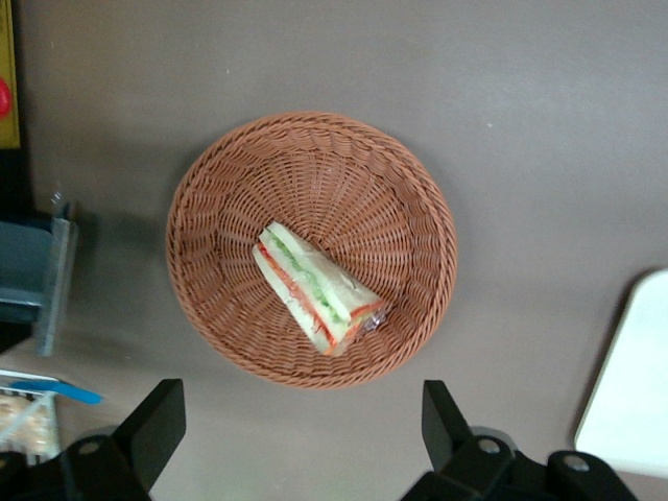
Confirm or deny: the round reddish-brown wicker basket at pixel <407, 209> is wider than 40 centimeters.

No

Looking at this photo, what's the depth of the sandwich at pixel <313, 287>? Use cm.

About 37.3 centimeters

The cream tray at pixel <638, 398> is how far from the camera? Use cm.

About 48.1 centimeters

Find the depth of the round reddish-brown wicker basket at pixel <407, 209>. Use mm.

About 422 millimeters

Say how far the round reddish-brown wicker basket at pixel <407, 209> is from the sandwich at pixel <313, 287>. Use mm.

About 132 millimeters

